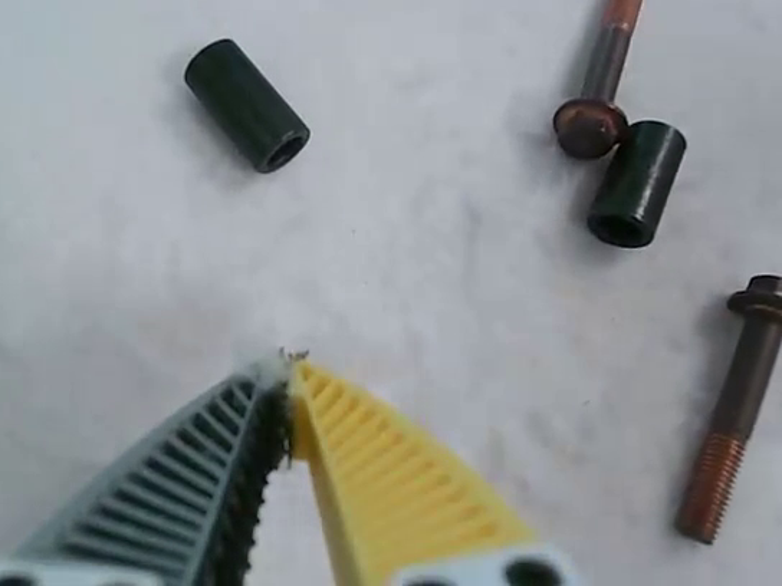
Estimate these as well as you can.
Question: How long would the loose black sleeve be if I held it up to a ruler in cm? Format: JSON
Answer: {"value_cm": 3.9}

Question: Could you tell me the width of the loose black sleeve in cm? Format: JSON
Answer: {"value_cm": 1.9}

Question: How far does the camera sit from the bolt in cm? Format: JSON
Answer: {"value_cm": 20.4}

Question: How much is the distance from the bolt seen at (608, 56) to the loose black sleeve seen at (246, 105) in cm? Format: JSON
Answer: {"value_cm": 11.6}

